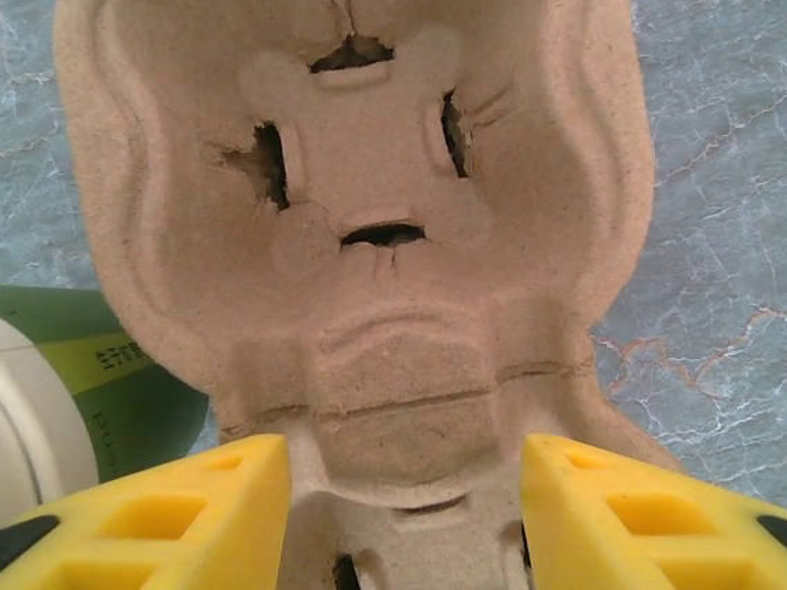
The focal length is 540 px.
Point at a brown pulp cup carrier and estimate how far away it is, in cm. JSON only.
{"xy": [362, 146], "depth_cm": 13.6}
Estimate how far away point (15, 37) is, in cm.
19.0
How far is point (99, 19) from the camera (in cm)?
9.7
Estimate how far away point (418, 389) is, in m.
0.10
